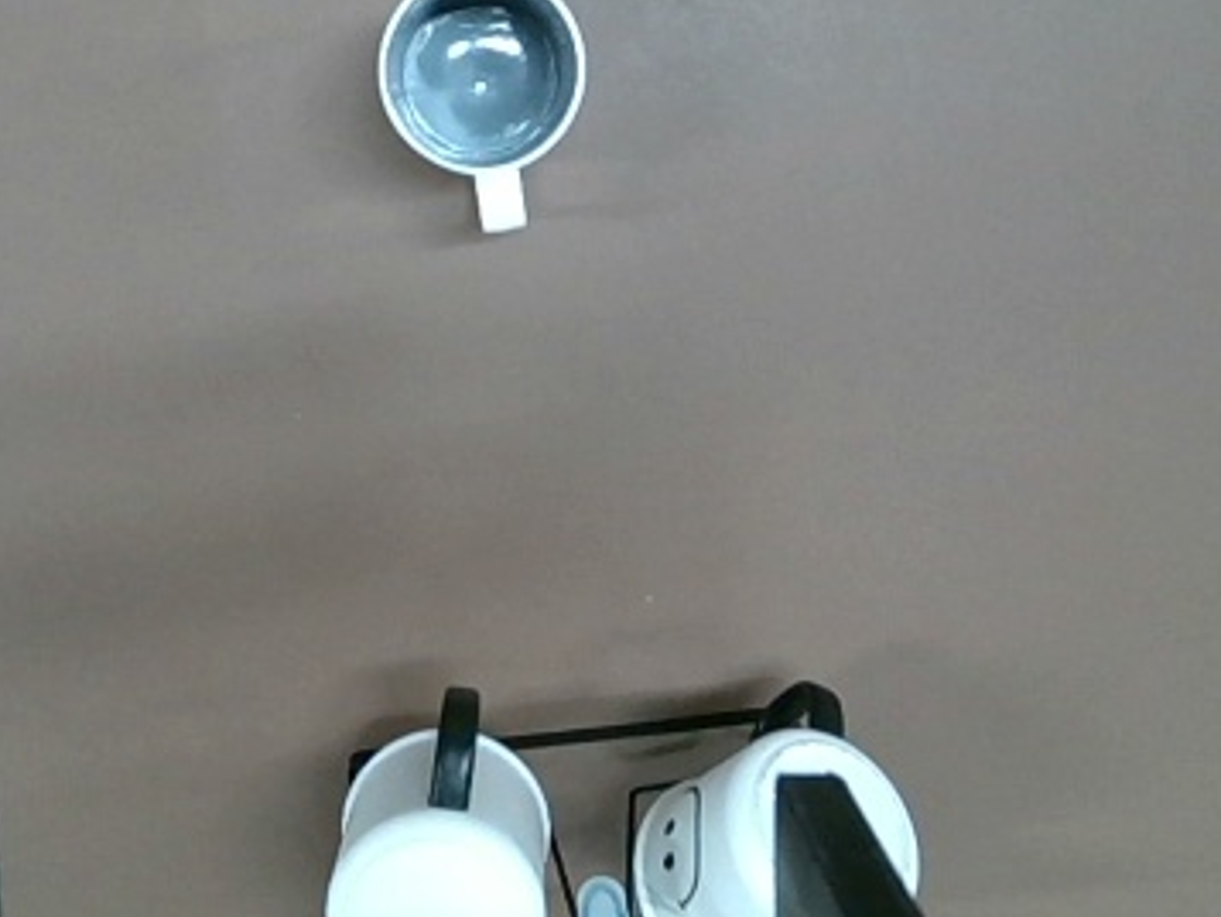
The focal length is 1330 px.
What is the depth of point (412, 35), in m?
0.56
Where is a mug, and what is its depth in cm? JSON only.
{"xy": [706, 846], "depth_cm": 54.4}
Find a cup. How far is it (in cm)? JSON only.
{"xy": [439, 898], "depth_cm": 52.4}
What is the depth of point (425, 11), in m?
0.55
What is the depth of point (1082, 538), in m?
0.65
